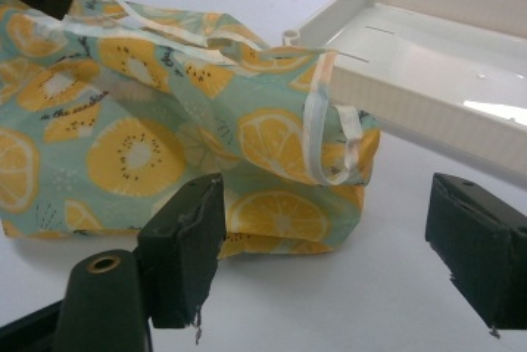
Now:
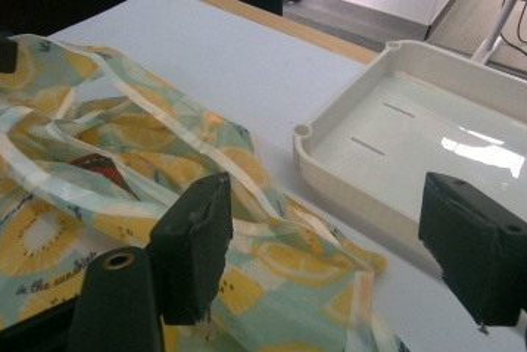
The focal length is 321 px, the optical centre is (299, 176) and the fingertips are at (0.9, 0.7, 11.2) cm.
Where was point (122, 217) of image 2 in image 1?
[121, 38]
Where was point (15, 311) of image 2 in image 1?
[41, 129]
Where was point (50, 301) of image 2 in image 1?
[71, 123]
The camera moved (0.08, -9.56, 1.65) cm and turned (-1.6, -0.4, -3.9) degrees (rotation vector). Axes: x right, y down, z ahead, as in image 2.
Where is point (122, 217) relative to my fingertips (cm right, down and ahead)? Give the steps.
Match in image 1: (121, 38)
Lens distortion: small
With the camera's turn undone = (121, 38) rotated by (1.6, 0.4, 3.9) degrees = (132, 16)
Disparity in y = 16 - 217 = -201 px
Pixels from centre = 16 - 176 = -160 px
Depth = (focal length * move down - pixels from centre * move ahead) / disparity = (321 * (-9.56) - (-160) * 1.65) / (-201) = (-3068.76 - (-264)) / (-201) = -2804.76 / (-201) = 14.0 cm
Right of the camera = (x - centre x) * depth / focal length = (122 - 299) * 14.0 / 321 = -7.7 cm
Down from the camera = (y - centre y) * depth / focal length = (217 - 176) * 14.0 / 321 = 1.8 cm
From the fingertips = (right, down, depth) - fingertips = (-7.7, 1.8, 14.0) - (0.9, 0.7, 11.2) = (-8.6, 1.1, 2.8) cm
Between the fingers? no
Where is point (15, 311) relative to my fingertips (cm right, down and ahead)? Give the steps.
Match in image 1: (41, 129)
Lens distortion: small
With the camera's turn undone = (41, 129) rotated by (1.6, 0.4, 3.9) degrees = (47, 103)
Disparity in y = 103 - 311 = -208 px
Pixels from centre = 103 - 176 = -73 px
Depth = (focal length * move down - pixels from centre * move ahead) / disparity = (321 * (-9.56) - (-73) * 1.65) / (-208) = (-3068.76 - (-120.45)) / (-208) = -2948.31 / (-208) = 14.2 cm
Right of the camera = (x - centre x) * depth / focal length = (15 - 299) * 14.2 / 321 = -12.6 cm
Down from the camera = (y - centre y) * depth / focal length = (311 - 176) * 14.2 / 321 = 6.0 cm
From the fingertips = (right, down, depth) - fingertips = (-12.6, 6.0, 14.2) - (0.9, 0.7, 11.2) = (-13.5, 5.3, 3.0) cm
Between the fingers? no
